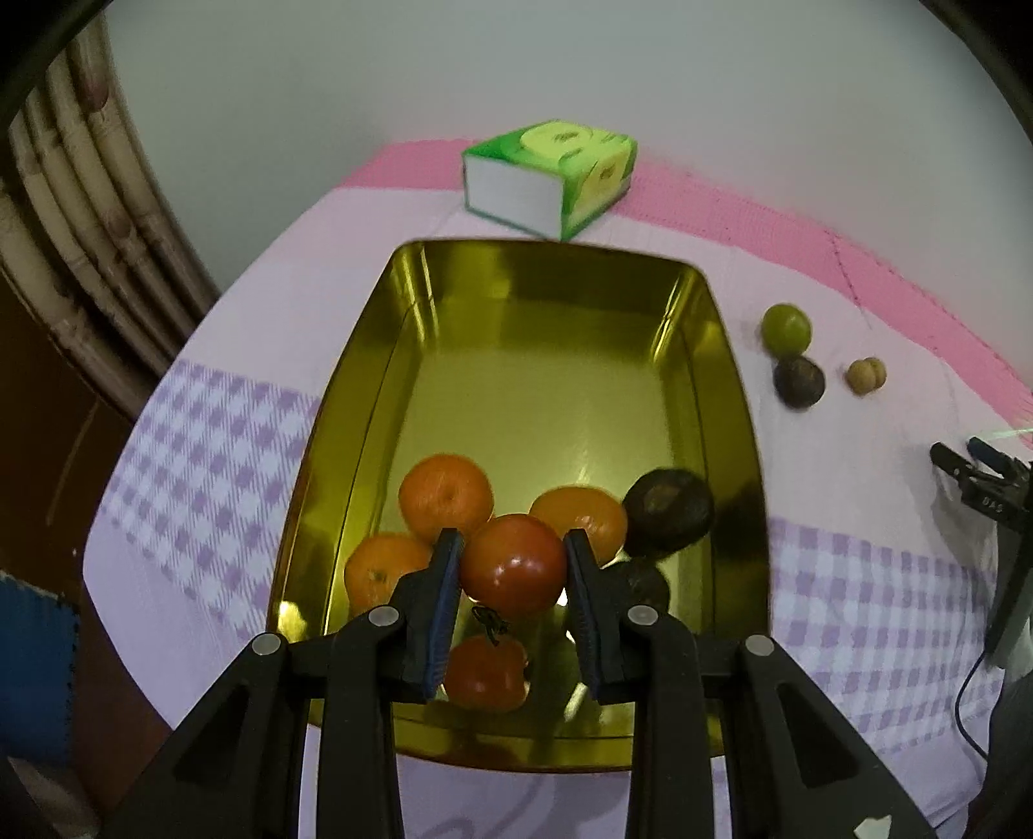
**I'd like to know which is nearer the camera: the red tomato at 514,560 or the green fruit at 783,327.
(a) the green fruit
(b) the red tomato**
b

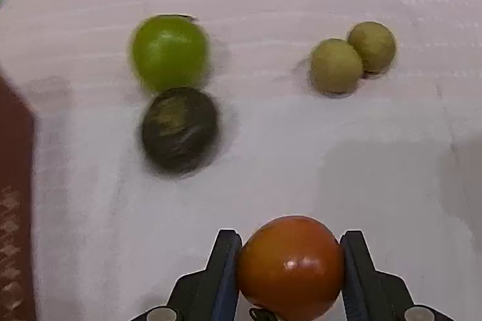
**I'd like to know which is nearer the camera: the red tomato at 292,262 or the green fruit at 170,45.
(a) the red tomato
(b) the green fruit**
a

